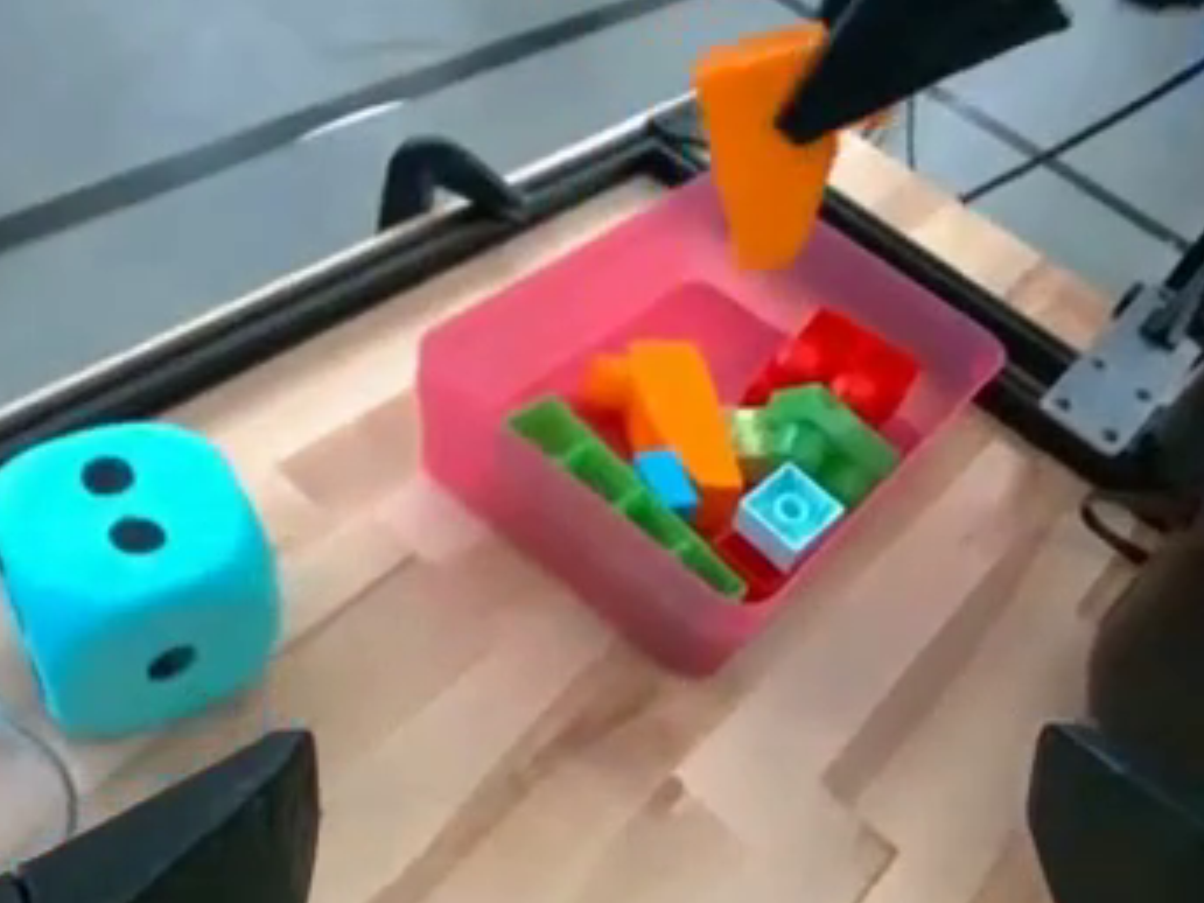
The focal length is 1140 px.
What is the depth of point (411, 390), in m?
0.549
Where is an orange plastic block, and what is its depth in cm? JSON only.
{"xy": [768, 173], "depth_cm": 33.9}
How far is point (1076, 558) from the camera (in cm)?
58.3
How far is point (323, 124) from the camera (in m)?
2.206
